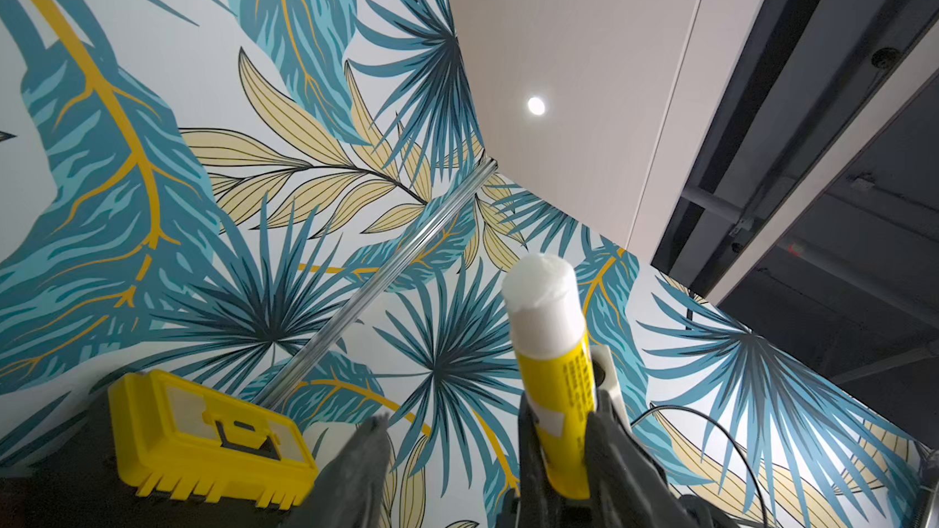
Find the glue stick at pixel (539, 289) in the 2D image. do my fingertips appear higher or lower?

lower

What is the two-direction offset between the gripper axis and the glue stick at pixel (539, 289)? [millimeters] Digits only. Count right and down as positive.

15, -24

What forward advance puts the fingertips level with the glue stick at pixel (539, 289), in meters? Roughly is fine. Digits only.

0.02

